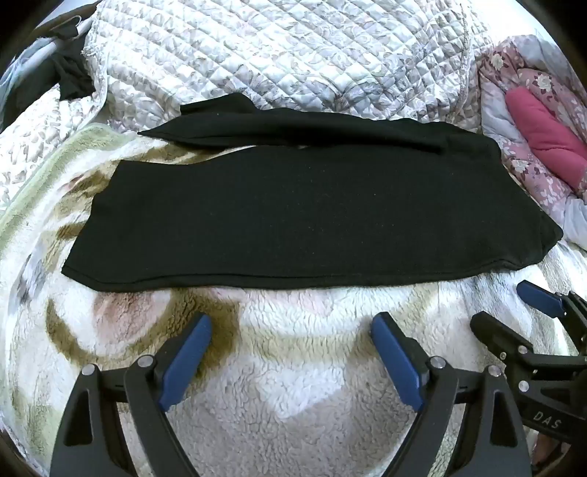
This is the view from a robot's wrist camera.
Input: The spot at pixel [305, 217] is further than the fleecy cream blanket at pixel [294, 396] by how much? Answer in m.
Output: 0.069 m
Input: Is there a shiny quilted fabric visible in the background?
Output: Yes, there is.
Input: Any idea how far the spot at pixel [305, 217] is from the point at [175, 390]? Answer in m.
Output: 0.131 m
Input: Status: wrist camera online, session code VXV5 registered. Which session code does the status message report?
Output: The reported session code is VXV5.
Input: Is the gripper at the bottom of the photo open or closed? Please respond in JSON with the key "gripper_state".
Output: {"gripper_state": "open"}
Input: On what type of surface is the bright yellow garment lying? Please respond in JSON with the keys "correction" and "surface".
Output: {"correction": "The garment is black, not bright yellow.", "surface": "a fluffy, multicoloured pale blanket"}
